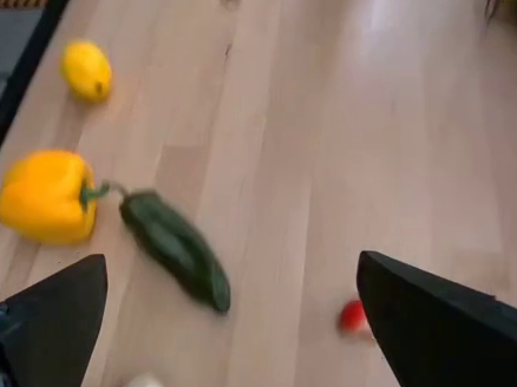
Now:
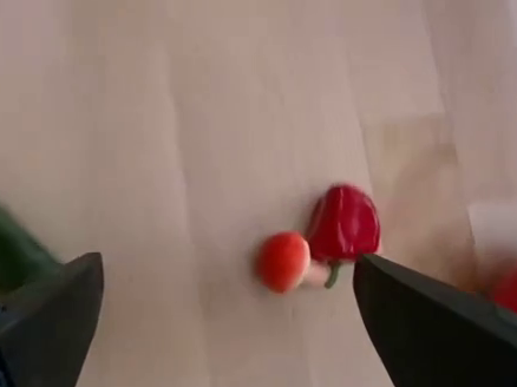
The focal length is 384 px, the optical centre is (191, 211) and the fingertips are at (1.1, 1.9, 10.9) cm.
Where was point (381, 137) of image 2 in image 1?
[451, 260]
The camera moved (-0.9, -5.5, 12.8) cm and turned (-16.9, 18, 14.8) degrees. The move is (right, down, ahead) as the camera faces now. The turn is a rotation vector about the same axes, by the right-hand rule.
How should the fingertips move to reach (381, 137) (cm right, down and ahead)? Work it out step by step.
Match in image 1: (451, 260)
Lens distortion: small
Corrected for the turn = (451, 260) rotated by (16.9, -18, -14.8) degrees = (296, 101)
Disparity in x = 296 - 381 = -85 px
Pixels from centre = 296 - 191 = 105 px
Depth = (focal length * move right - pixels from centre * move ahead) / disparity = (384 * (-0.9) - 105 * 12.8) / (-85) = (-345.6 - 1344) / (-85) = -1689.6 / (-85) = 19.9 cm
Right of the camera = (x - centre x) * depth / focal length = (381 - 191) * 19.9 / 384 = 9.8 cm
Down from the camera = (y - centre y) * depth / focal length = (137 - 211) * 19.9 / 384 = -3.8 cm
From the fingertips = (right, down, depth) - fingertips = (9.8, -3.8, 19.9) - (1.1, 1.9, 10.9) = (8.7, -5.7, 9.0) cm
Is that point where the fingertips would close? no
